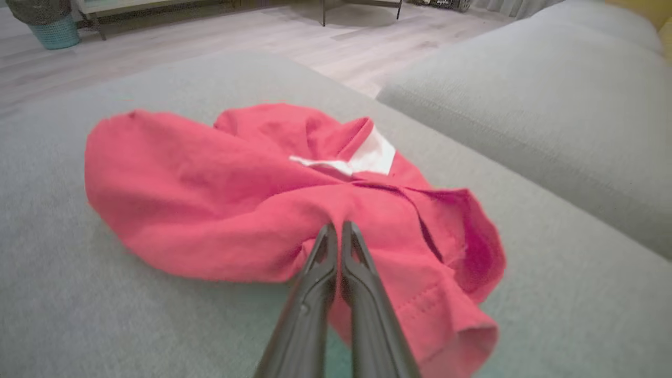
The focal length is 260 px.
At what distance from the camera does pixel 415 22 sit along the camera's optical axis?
2.094 meters

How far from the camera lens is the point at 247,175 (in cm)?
16.5

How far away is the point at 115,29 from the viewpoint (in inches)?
61.72

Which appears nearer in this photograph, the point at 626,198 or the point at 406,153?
the point at 406,153

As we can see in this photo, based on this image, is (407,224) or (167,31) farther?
(167,31)

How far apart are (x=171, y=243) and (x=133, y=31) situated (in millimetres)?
2143

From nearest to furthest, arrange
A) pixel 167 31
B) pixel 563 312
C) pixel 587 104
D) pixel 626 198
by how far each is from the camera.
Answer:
pixel 563 312, pixel 626 198, pixel 587 104, pixel 167 31

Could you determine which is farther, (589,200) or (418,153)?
(589,200)

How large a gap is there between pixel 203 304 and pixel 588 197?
498 mm

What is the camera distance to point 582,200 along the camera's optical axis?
36.7 cm

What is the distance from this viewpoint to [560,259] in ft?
0.653

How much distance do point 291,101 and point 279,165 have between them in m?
0.207

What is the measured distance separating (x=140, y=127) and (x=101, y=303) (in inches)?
4.88

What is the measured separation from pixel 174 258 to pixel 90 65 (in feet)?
5.622

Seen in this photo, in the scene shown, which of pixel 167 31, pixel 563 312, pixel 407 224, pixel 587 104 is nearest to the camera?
pixel 407 224

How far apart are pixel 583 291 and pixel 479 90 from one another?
1.307 ft

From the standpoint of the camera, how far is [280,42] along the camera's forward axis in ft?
5.041

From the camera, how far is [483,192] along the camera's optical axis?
9.77 inches

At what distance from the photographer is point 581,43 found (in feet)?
2.294

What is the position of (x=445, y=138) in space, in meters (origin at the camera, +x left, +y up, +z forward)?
(-0.134, 0.089, 0.317)

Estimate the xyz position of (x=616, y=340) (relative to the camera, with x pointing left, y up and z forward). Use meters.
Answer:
(-0.182, -0.084, 0.157)

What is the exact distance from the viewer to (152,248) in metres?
0.156

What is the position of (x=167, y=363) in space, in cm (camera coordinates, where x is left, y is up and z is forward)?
(9.4, -8.5, 14.1)
